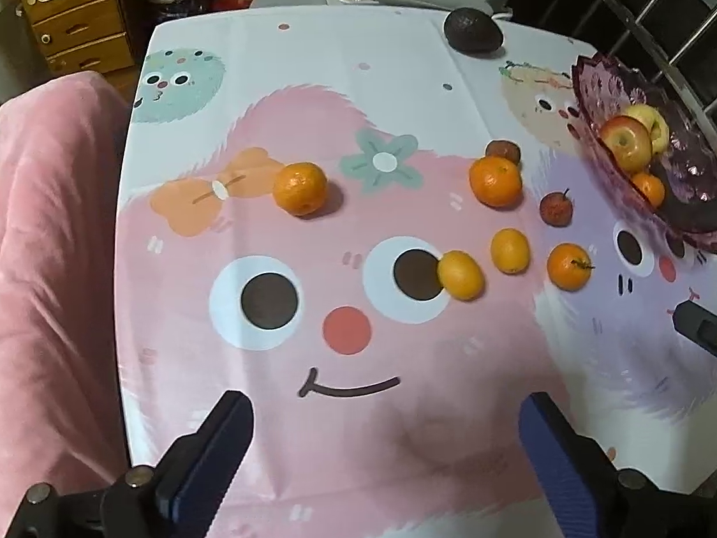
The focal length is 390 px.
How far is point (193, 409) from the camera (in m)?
0.234
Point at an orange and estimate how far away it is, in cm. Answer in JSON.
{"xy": [300, 184], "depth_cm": 26.2}
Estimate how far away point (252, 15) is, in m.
0.361
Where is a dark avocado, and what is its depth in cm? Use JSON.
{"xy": [470, 32], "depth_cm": 36.6}
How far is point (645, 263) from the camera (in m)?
0.358
